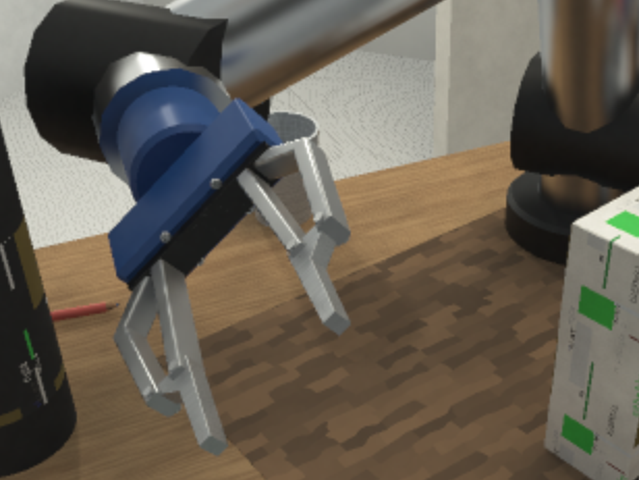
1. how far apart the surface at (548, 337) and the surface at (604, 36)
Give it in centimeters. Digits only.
21.7
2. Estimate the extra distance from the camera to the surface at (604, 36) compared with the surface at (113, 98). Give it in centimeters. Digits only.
12.6
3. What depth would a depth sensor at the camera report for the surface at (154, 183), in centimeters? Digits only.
46.6
